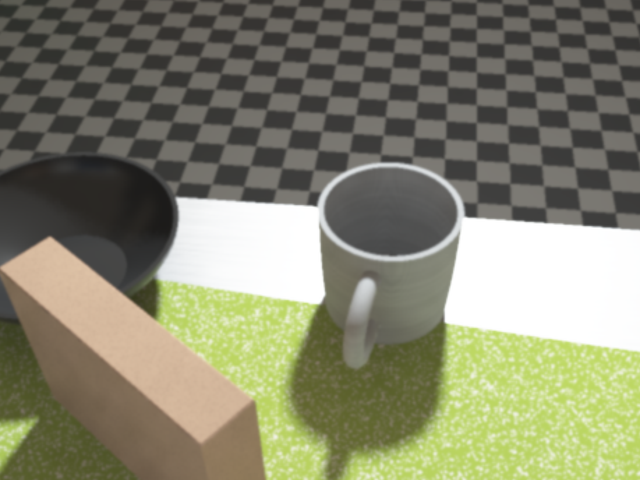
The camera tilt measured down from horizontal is 44 degrees.
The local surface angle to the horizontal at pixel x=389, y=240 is 86 degrees.
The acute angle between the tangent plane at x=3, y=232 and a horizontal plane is 41 degrees.
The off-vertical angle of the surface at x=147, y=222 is 47 degrees.
